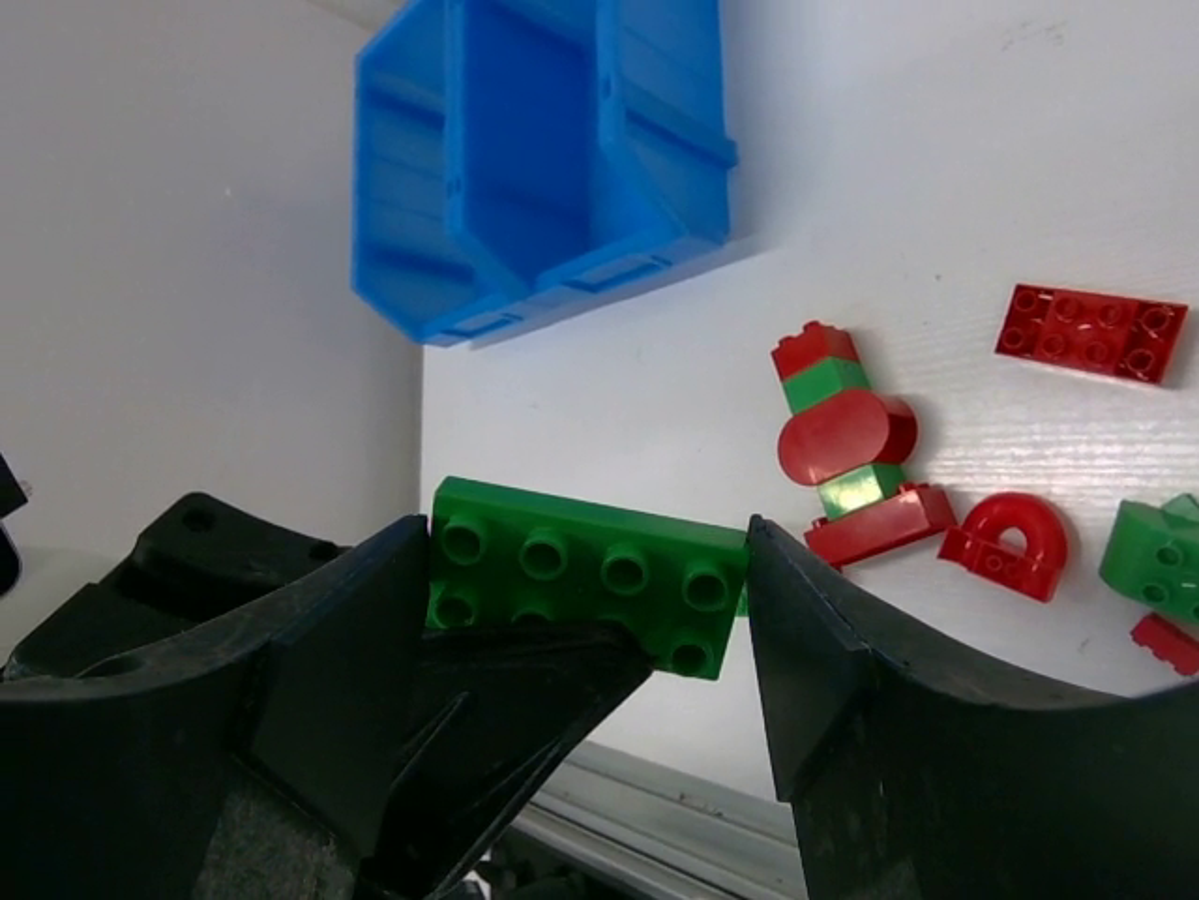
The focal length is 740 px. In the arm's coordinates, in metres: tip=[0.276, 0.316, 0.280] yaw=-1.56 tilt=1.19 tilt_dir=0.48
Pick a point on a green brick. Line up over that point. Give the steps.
Green brick: at (1153, 554)
Going straight down, the gripper lands at: (586, 539)
Error right in the image ~ 0.043 m
Error up in the image ~ -0.006 m
Image right, in the arm's axes = (cos(yaw), sin(yaw)) = (cos(-1.56), sin(-1.56)) = (0.011, -1.000)
Image up, in the arm's axes = (-sin(yaw), cos(yaw)) = (1.000, 0.011)
Move = error right * image right + error up * image up = 0.043 * (0.011, -1.000) + (-0.006) * (1.000, 0.011) = (-0.006, -0.043) m
Goal = tip + move = (0.276, 0.316) + (-0.006, -0.043) = (0.270, 0.273) m
Distance to move = sqrt((-0.006)**2 + (-0.043)**2) = 0.043 m
Already lined up (within 0.02 m)? 0.043 >= 0.02, so no
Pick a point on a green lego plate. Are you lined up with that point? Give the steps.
Green lego plate: at (581, 572)
Going straight down, the gripper lands at: (586, 539)
Error right in the image ~ 0.006 m
Error up in the image ~ -0.006 m
Image right, in the arm's axes = (cos(yaw), sin(yaw)) = (cos(-1.56), sin(-1.56)) = (0.011, -1.000)
Image up, in the arm's axes = (-sin(yaw), cos(yaw)) = (1.000, 0.011)
Move = error right * image right + error up * image up = 0.006 * (0.011, -1.000) + (-0.006) * (1.000, 0.011) = (-0.006, -0.006) m
Goal = tip + move = (0.276, 0.316) + (-0.006, -0.006) = (0.270, 0.310) m
Distance to move = sqrt((-0.006)**2 + (-0.006)**2) = 0.008 m
Lined up (within 0.02 m)? 0.008 < 0.02, so yes
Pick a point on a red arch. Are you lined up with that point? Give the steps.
Red arch: at (1006, 544)
Going straight down, the gripper lands at: (586, 539)
Error right in the image ~ -0.015 m, after correcting for the viewing angle (in raw pixels, the point is right of the landing spot)
Error up in the image ~ -0.005 m
Image right, in the arm's axes = (cos(yaw), sin(yaw)) = (cos(-1.56), sin(-1.56)) = (0.011, -1.000)
Image up, in the arm's axes = (-sin(yaw), cos(yaw)) = (1.000, 0.011)
Move = error right * image right + error up * image up = -0.015 * (0.011, -1.000) + (-0.005) * (1.000, 0.011) = (-0.005, 0.015) m
Goal = tip + move = (0.276, 0.316) + (-0.005, 0.015) = (0.271, 0.331) m
Distance to move = sqrt((-0.005)**2 + 0.015**2) = 0.016 m
Lined up (within 0.02 m)? 0.016 < 0.02, so yes
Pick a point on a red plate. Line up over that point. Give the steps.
Red plate: at (1093, 332)
Going straight down, the gripper lands at: (586, 539)
Error right in the image ~ 0.027 m
Error up in the image ~ 0.082 m
Image right, in the arm's axes = (cos(yaw), sin(yaw)) = (cos(-1.56), sin(-1.56)) = (0.011, -1.000)
Image up, in the arm's axes = (-sin(yaw), cos(yaw)) = (1.000, 0.011)
Move = error right * image right + error up * image up = 0.027 * (0.011, -1.000) + 0.082 * (1.000, 0.011) = (0.082, -0.026) m
Goal = tip + move = (0.276, 0.316) + (0.082, -0.026) = (0.358, 0.290) m
Distance to move = sqrt(0.082**2 + (-0.026)**2) = 0.086 m
Already lined up (within 0.02 m)? 0.086 >= 0.02, so no
